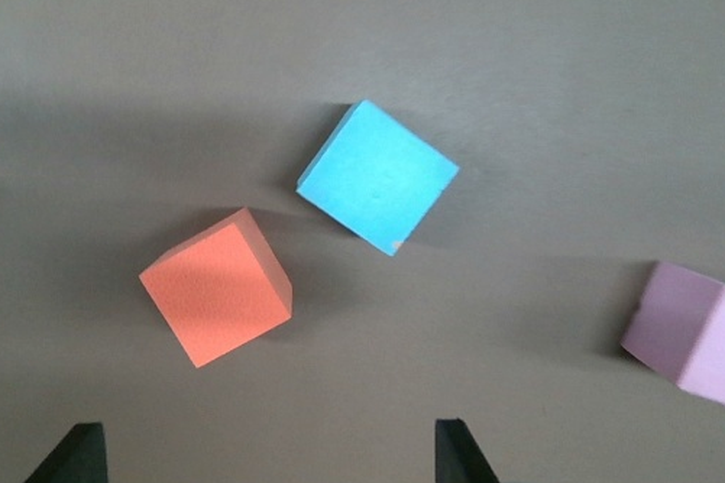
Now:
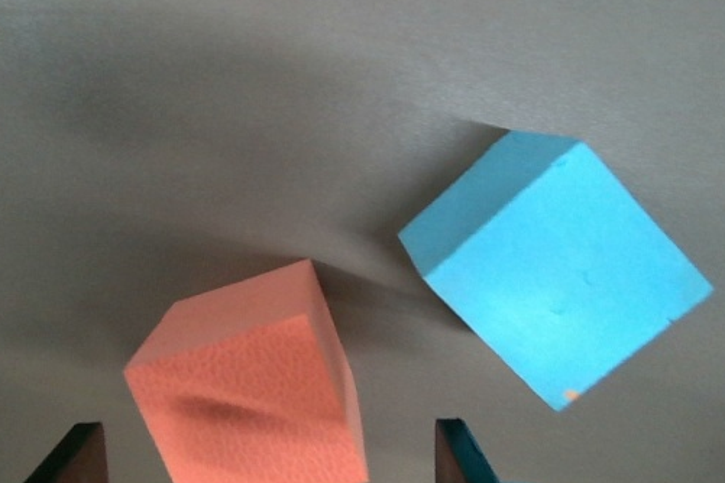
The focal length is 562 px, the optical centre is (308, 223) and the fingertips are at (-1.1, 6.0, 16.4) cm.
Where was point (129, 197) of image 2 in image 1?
[127, 188]
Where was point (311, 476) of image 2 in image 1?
[256, 318]
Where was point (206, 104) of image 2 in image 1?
[163, 122]
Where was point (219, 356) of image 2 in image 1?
[191, 256]
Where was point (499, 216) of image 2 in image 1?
[331, 147]
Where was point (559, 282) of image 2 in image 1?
[374, 180]
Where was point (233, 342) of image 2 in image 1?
[198, 247]
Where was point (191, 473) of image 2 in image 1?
[187, 329]
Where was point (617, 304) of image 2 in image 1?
[408, 186]
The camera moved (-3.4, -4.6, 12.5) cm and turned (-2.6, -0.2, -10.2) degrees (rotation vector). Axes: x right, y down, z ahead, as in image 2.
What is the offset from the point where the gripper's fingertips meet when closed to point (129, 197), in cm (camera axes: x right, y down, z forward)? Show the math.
Same point in image 1: (127, 188)
Lens distortion: small
With the camera's turn undone = (127, 188) rotated by (2.6, 0.2, 10.2) degrees = (140, 131)
Disparity in y = 131 - 197 = -66 px
Pixels from centre = 131 - 223 = -92 px
Depth = (focal length * move down - pixels from centre * move ahead) / disparity = (562 * (-4.6) - (-92) * 12.5) / (-66) = (-2585.2 - (-1150)) / (-66) = -1435.2 / (-66) = 21.7 cm
Right of the camera = (x - centre x) * depth / focal length = (129 - 308) * 21.7 / 562 = -6.9 cm
Down from the camera = (y - centre y) * depth / focal length = (197 - 223) * 21.7 / 562 = -1.0 cm
Offset = (right, down, depth) - fingertips = (-6.9, -1.0, 21.7) - (-1.1, 6.0, 16.4) = (-5.8, -7.0, 5.3) cm
If I closed now, would that point be between the fingertips? no
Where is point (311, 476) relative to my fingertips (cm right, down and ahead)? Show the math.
Same point in image 1: (256, 318)
Lens distortion: small
With the camera's turn undone = (256, 318) rotated by (2.6, 0.2, 10.2) degrees = (245, 282)
Disparity in y = 282 - 476 = -194 px
Pixels from centre = 282 - 223 = 59 px
Depth = (focal length * move down - pixels from centre * move ahead) / disparity = (562 * (-4.6) - 59 * 12.5) / (-194) = (-2585.2 - 737.5) / (-194) = -3322.7 / (-194) = 17.1 cm
Right of the camera = (x - centre x) * depth / focal length = (311 - 308) * 17.1 / 562 = 0.1 cm
Down from the camera = (y - centre y) * depth / focal length = (476 - 223) * 17.1 / 562 = 7.7 cm
Offset = (right, down, depth) - fingertips = (0.1, 7.7, 17.1) - (-1.1, 6.0, 16.4) = (1.2, 1.7, 0.7) cm
If I closed now, would that point be between the fingertips? no
